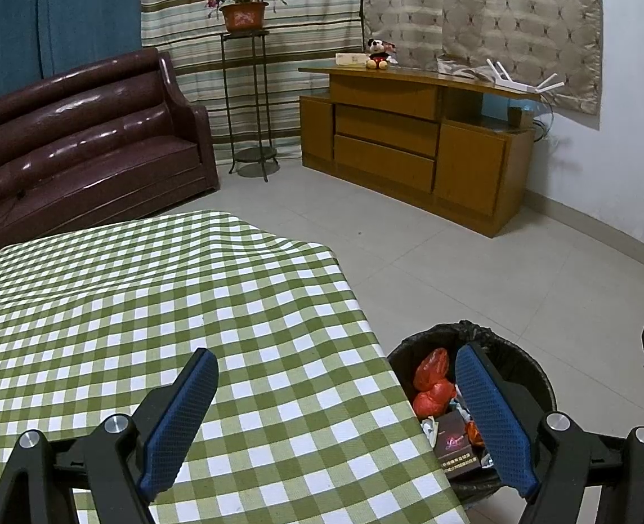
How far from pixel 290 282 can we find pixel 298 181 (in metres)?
1.71

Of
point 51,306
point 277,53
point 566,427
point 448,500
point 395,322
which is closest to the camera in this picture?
point 566,427

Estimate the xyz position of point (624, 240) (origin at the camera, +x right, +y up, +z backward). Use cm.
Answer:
(150.3, 10.6, -122.3)

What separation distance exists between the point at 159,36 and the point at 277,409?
238.2cm

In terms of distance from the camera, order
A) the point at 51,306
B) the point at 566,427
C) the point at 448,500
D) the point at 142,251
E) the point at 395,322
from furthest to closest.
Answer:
the point at 395,322 → the point at 142,251 → the point at 51,306 → the point at 448,500 → the point at 566,427

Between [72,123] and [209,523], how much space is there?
2.17m

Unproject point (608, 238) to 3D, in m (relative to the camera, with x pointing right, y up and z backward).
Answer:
(1.446, 0.116, -1.292)

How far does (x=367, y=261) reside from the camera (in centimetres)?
128.9

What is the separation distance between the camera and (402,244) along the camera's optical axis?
4.505 feet

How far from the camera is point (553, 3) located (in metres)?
0.95

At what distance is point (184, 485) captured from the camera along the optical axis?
0.15m

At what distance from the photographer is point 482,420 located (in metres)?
0.08

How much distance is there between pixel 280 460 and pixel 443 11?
1954 mm

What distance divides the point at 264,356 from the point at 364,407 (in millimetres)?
81

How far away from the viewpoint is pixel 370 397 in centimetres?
20.2

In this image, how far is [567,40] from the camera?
1.00 meters

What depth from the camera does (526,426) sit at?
67 mm

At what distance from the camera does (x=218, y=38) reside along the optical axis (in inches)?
69.71

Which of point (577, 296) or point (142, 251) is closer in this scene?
point (142, 251)

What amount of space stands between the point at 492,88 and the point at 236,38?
4.778 feet

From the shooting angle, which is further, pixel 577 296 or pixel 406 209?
pixel 406 209

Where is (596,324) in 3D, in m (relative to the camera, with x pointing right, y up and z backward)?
(0.966, -0.225, -0.915)

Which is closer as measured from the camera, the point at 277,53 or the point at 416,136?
the point at 416,136
